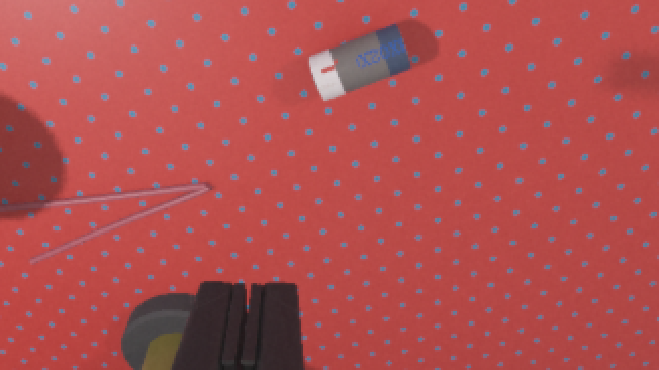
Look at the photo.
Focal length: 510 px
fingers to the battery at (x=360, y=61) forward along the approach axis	0.173 m
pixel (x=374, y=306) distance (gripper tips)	0.297 m
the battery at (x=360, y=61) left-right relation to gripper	Right
